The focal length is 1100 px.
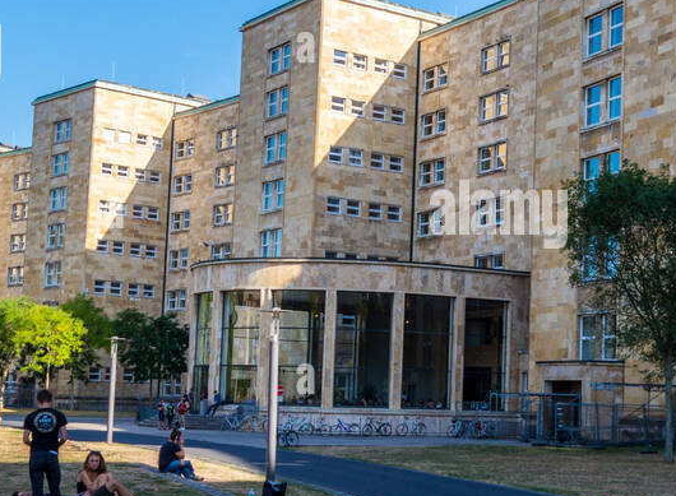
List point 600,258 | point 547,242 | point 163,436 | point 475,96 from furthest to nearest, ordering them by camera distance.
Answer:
point 475,96
point 547,242
point 163,436
point 600,258

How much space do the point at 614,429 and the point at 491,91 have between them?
23.7 metres

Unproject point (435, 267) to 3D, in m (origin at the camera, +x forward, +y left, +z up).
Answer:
(52.53, -4.69, -0.91)

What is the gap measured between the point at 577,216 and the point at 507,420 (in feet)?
56.7

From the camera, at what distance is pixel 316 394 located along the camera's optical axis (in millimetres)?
49921

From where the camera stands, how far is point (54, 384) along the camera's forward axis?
274 feet

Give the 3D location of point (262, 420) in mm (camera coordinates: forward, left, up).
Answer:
(48185, 3161, -7403)

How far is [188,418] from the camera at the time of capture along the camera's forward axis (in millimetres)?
52083

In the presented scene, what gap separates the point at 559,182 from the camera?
50.3 meters

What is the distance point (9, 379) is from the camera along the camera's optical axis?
77.7 m

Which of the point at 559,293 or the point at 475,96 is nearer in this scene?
the point at 559,293

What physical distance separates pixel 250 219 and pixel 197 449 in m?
37.5

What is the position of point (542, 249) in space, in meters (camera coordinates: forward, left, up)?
(51.89, -9.77, -0.05)

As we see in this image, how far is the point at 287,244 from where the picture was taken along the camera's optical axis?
66.3 m

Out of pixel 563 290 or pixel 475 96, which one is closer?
pixel 563 290

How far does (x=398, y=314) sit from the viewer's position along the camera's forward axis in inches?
2013

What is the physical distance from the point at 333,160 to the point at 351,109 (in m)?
3.37

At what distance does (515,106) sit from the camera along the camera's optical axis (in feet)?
188

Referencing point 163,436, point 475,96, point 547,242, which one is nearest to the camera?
point 163,436

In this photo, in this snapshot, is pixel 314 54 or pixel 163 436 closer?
pixel 163 436

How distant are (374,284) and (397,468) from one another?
77.7ft

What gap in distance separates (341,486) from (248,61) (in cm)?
5381

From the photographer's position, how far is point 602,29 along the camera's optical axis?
161ft
